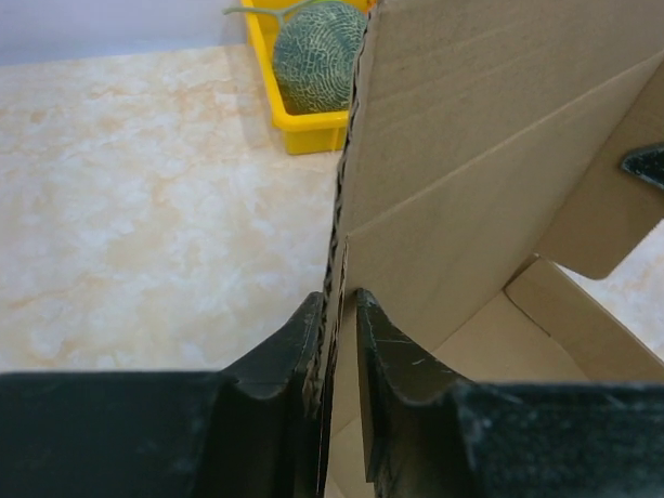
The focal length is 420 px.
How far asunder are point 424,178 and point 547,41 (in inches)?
2.48

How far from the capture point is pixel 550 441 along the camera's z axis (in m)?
0.03

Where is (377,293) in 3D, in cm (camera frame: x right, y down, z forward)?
(1.8, 1.8, 17.0)

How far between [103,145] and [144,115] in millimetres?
58

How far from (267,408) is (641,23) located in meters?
0.24

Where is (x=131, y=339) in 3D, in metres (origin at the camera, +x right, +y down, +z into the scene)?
(-0.164, 0.074, 0.347)

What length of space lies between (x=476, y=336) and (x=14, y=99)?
53.9 cm

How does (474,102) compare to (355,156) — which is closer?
(355,156)

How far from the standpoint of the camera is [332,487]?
0.939ft

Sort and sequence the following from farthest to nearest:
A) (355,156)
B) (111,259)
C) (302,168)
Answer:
(302,168), (111,259), (355,156)

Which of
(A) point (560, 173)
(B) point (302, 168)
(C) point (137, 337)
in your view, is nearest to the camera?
(A) point (560, 173)

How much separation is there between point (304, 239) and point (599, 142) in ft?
0.84

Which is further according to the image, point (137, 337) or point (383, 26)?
point (137, 337)

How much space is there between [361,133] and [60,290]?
0.35m

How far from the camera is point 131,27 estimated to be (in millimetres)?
514

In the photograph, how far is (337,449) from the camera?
0.30 meters

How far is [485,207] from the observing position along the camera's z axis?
201 mm

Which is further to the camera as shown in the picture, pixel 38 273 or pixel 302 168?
pixel 302 168

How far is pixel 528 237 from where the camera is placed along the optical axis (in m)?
0.31

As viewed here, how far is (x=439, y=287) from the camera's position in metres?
0.23

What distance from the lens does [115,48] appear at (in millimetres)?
521

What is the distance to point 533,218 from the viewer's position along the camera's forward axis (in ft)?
0.92

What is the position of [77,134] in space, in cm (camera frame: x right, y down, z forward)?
(-26.9, -12.1, 44.6)
